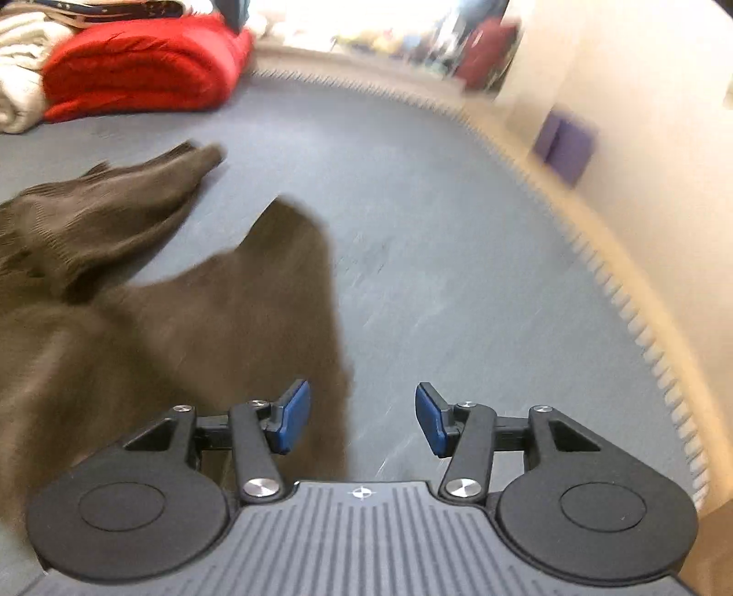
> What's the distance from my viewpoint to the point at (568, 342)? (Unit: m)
0.382
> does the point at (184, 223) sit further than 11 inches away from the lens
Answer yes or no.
Yes.
